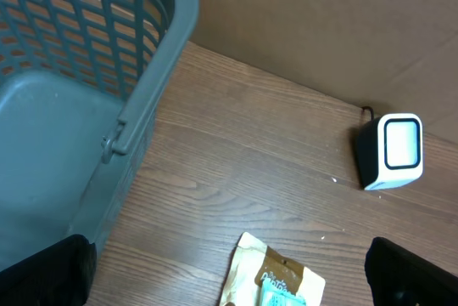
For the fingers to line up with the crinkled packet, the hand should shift 51 mm right.
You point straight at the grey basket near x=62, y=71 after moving 244 mm left and 2 mm up.
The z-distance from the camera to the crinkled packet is 415 mm.
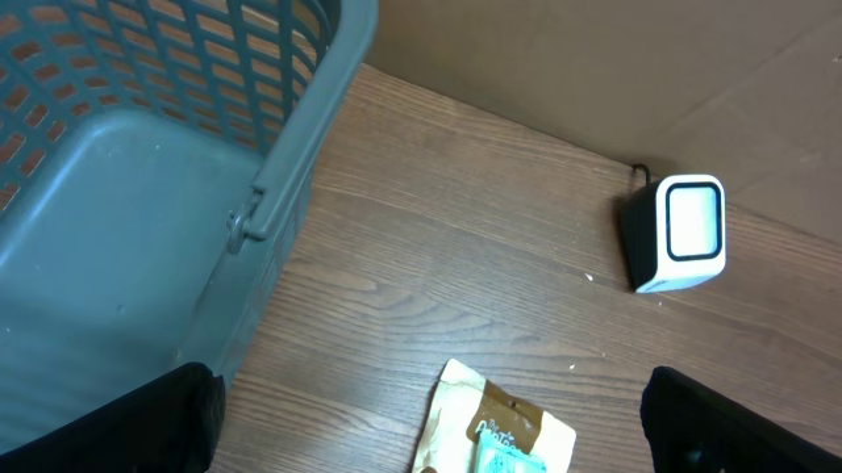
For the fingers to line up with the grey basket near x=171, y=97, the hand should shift 231 mm left.
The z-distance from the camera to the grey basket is 388 mm.
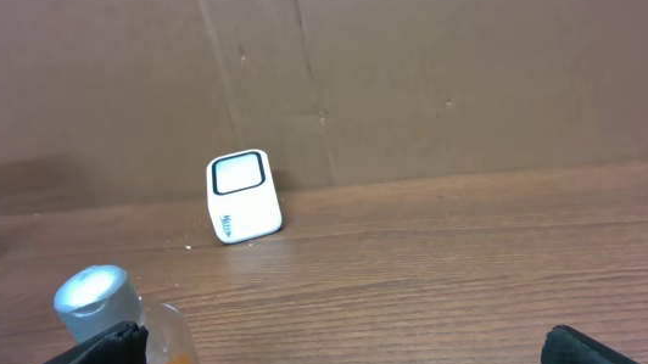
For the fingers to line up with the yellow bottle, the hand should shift 116 mm left.
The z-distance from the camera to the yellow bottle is 178 mm.
